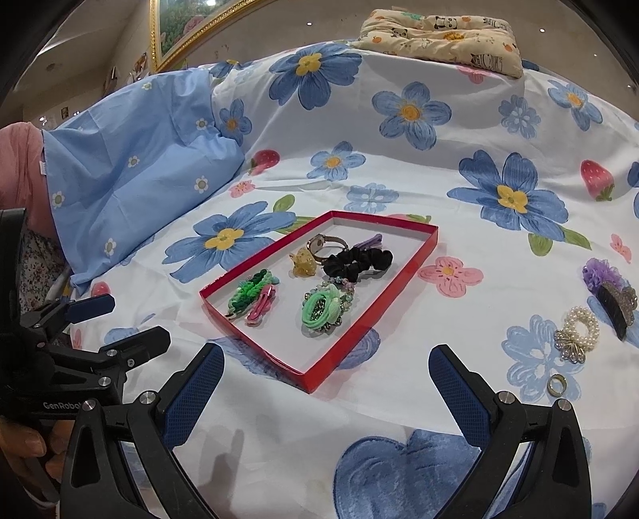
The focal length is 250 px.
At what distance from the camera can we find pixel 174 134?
64.5cm

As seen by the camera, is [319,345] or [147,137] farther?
[147,137]

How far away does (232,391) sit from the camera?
16.3 centimetres

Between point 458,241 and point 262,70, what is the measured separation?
71.9cm

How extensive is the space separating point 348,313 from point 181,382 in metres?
0.205

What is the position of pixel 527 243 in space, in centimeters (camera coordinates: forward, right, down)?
(28.6, 31.7, -4.8)

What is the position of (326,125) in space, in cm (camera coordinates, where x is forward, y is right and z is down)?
(54.6, 0.5, -37.7)

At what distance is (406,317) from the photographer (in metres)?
0.242

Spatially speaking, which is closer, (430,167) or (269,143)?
(430,167)

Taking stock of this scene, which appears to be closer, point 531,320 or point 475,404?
point 475,404

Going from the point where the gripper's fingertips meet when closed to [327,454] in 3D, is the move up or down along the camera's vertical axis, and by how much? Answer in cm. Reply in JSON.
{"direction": "down", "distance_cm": 7.7}

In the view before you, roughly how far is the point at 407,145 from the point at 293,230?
335 mm

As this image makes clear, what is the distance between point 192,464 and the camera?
119 millimetres

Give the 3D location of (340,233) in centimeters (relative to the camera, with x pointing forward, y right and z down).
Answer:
(41.5, 2.6, -6.9)

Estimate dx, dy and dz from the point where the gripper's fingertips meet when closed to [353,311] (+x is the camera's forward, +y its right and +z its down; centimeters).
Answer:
(13.3, 2.9, 0.4)

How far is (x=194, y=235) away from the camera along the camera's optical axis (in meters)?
0.495

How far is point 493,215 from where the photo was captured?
35.9 cm

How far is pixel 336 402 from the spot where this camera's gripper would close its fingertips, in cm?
8.0

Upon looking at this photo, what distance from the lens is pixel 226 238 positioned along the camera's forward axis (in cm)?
46.0

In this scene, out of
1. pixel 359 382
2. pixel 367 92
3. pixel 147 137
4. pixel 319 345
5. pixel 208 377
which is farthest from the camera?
pixel 147 137

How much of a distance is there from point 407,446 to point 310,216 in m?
0.433

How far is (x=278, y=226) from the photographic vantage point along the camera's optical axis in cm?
45.5

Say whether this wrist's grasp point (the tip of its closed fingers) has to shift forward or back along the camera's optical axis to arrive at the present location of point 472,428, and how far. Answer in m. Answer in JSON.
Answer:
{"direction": "back", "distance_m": 0.068}

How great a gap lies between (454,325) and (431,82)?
0.527 meters

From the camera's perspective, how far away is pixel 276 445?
0.134 metres

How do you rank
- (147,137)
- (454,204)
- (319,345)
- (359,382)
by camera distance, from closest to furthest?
1. (359,382)
2. (319,345)
3. (454,204)
4. (147,137)

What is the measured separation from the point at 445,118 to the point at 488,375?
524 mm
